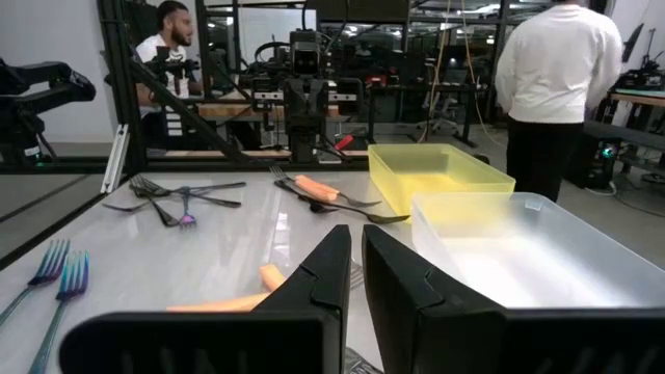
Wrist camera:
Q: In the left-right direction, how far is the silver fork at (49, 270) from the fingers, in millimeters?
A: left: 337 mm
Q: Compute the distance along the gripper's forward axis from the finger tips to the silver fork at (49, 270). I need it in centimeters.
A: 23.2 cm
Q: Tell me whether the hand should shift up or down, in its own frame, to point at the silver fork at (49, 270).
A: down
